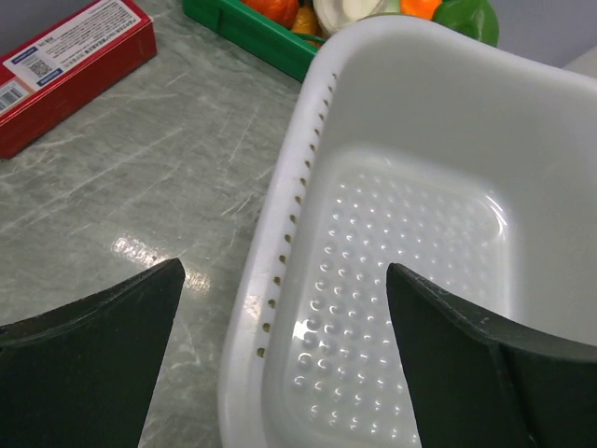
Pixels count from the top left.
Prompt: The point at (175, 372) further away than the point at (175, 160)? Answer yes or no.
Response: No.

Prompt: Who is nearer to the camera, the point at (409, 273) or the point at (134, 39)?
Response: The point at (409, 273).

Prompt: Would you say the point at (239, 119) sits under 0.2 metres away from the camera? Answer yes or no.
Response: No.

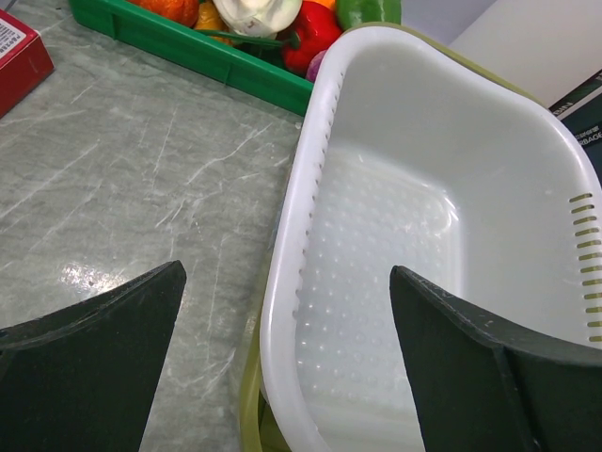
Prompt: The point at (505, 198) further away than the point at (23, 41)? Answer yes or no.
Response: Yes.

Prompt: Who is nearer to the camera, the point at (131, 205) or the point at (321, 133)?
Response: The point at (321, 133).

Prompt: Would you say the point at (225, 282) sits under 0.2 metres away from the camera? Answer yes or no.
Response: No.

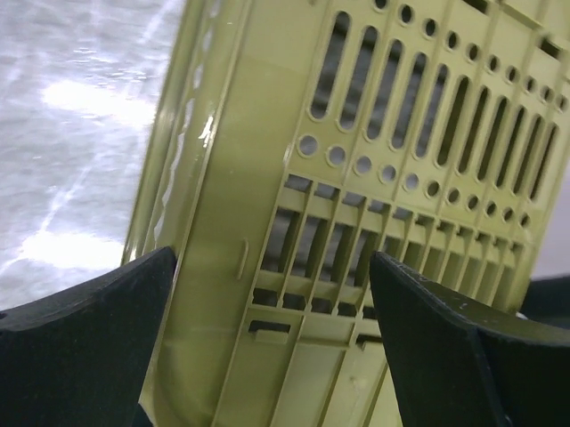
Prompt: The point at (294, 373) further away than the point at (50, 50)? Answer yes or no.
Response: No.

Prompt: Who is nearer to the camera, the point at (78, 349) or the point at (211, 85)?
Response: The point at (78, 349).

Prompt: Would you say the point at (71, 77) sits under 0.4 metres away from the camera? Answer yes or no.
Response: Yes.

